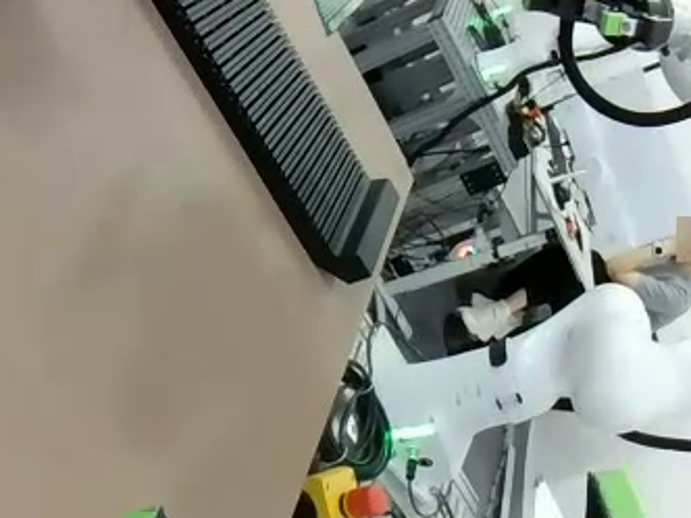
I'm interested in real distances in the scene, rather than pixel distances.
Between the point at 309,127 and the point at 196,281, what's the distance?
0.279 m

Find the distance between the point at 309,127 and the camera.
0.804 m

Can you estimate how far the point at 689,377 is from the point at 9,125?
0.816 m

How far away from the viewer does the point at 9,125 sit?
0.460 m

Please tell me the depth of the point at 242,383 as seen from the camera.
0.603 m

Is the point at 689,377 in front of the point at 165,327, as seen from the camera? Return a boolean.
false

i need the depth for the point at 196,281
0.589 m

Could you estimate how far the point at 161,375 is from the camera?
0.522 m

